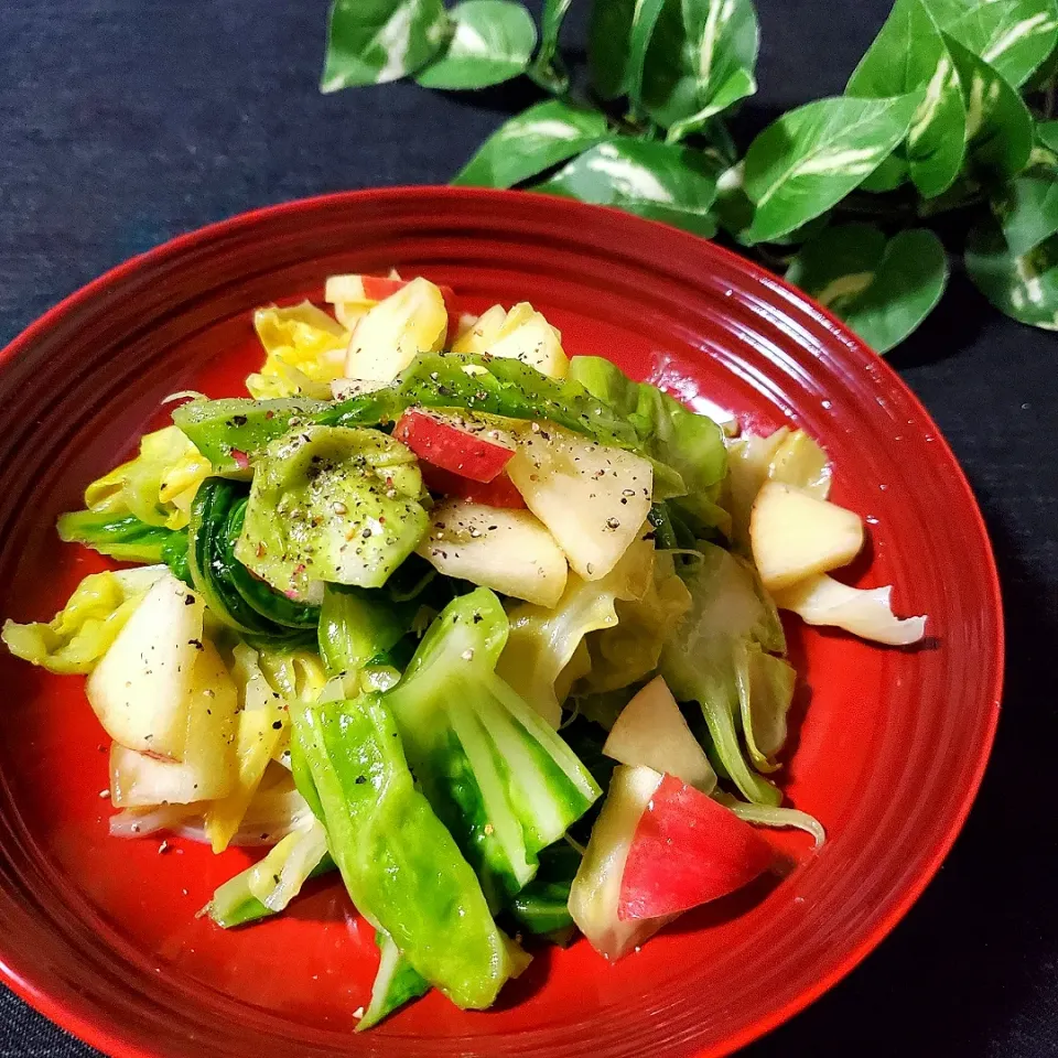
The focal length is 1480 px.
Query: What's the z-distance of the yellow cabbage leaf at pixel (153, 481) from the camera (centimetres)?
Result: 32 cm
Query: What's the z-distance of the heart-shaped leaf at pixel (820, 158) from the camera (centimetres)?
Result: 36 cm
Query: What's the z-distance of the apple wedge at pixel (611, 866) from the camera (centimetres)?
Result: 28 cm
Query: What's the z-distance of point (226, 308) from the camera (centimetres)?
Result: 35 cm
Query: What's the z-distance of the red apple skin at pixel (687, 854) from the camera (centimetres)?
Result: 28 cm
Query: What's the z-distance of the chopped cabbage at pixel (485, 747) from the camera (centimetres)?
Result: 28 cm
